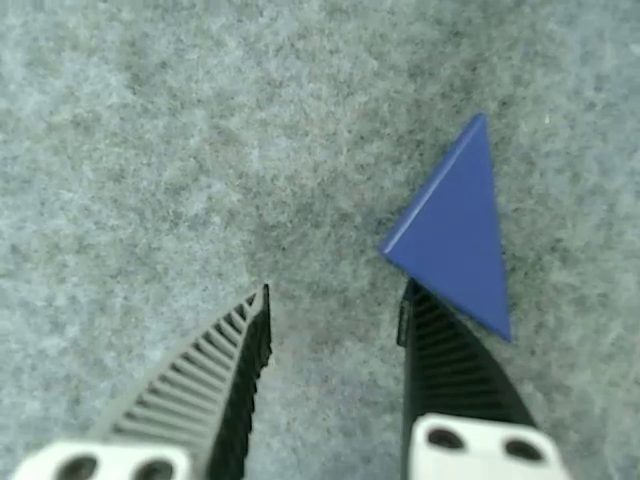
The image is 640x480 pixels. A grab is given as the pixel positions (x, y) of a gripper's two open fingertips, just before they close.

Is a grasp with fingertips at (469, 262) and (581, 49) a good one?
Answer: No

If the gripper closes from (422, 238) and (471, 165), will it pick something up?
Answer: No

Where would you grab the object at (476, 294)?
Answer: [[342, 258], [525, 222]]

